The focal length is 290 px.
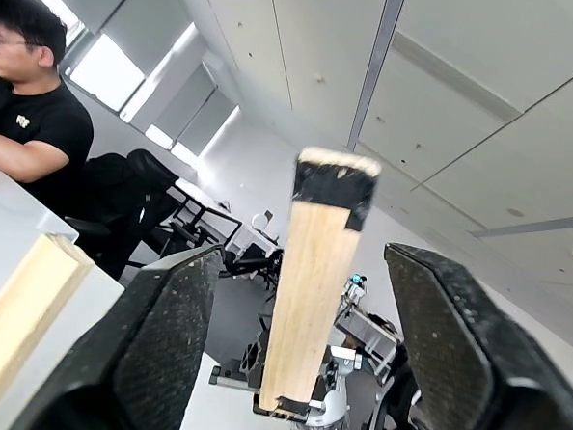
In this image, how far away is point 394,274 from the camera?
3.95 inches

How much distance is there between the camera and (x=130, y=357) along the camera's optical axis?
52 mm

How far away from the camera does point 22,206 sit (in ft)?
2.40

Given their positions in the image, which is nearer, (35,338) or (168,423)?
(168,423)

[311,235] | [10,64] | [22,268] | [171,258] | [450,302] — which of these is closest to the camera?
[450,302]

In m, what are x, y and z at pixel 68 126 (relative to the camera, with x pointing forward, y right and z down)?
(1.008, -0.712, -0.287)

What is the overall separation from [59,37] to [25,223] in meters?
0.67

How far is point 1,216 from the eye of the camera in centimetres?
62.1

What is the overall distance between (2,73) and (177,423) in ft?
4.19

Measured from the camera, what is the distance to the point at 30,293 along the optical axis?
0.20 meters

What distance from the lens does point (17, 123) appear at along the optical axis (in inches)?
38.34

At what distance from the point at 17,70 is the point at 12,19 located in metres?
0.14

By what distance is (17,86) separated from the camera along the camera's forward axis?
972 millimetres

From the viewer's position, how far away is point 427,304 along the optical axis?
67mm

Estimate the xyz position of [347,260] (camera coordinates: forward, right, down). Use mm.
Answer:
(102, 22, 16)

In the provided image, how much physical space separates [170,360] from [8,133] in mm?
1275

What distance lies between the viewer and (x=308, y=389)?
139 mm

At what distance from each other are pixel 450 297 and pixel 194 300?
6.3 centimetres

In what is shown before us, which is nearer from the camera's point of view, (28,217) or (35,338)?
(35,338)

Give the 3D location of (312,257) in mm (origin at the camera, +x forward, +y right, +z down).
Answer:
(100, 9, 15)

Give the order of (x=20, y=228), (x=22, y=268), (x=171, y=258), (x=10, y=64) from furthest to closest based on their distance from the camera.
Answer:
(x=10, y=64)
(x=20, y=228)
(x=22, y=268)
(x=171, y=258)

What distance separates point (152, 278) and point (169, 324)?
0.038ft

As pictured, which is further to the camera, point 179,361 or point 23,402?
point 23,402
